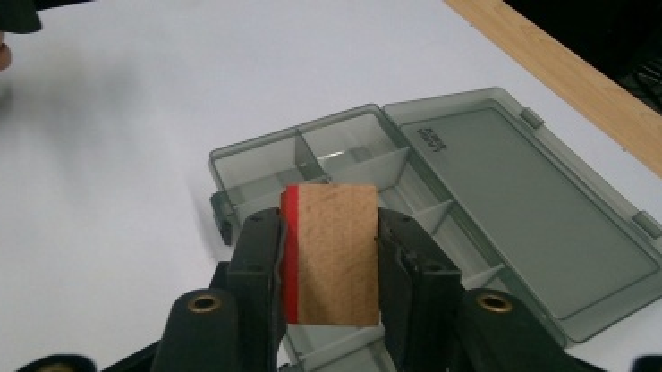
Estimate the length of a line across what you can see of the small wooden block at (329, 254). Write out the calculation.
Actual span ≈ 3.2 cm
Edge pixels: (329, 185), (329, 324)
Span in the image = 324 - 185 = 139 px
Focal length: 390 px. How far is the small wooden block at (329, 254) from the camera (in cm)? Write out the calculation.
Distance from the camera = focal length × actual span / span in the image = 390 × 3.2 / 139 = 9.0 cm
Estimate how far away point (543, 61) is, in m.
0.418
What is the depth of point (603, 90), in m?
0.394
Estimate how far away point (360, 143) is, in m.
0.308
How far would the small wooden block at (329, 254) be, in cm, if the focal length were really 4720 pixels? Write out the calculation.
Distance from the camera = focal length × actual span / span in the image = 4720 × 3.2 / 139 = 108.7 cm
